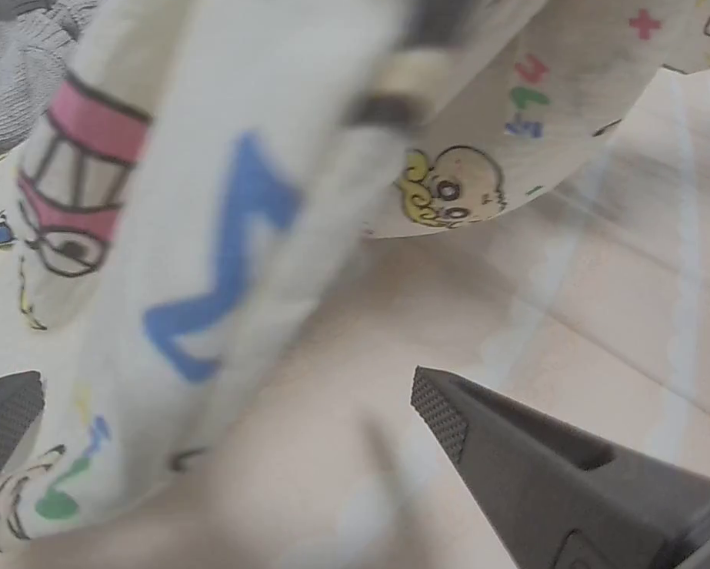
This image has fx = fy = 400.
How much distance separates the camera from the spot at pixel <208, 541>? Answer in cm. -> The spot at pixel <208, 541> sits about 10.7 centimetres away.
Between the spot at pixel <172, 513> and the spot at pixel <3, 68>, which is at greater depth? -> The farther one is the spot at pixel <3, 68>.
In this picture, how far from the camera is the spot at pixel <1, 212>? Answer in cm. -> Maybe 11.2 centimetres.
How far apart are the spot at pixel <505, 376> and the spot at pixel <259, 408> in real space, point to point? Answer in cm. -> Best guess: 9.3 centimetres.
